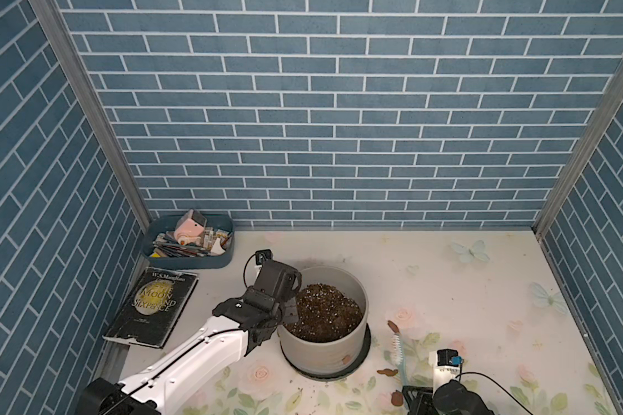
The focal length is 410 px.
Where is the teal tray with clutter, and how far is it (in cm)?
(189, 240), 112.9 cm
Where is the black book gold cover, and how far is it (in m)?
(145, 318), 1.012 m
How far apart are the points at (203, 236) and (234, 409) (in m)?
0.499
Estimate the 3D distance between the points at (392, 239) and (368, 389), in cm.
48.0
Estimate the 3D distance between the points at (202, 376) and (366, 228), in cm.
84.3
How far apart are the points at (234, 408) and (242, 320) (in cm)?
37.6
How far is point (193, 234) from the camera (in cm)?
113.4
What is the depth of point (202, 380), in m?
0.526
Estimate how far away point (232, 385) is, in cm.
92.2
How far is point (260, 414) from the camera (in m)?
0.881
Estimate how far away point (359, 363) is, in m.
0.925
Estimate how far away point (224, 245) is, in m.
1.155
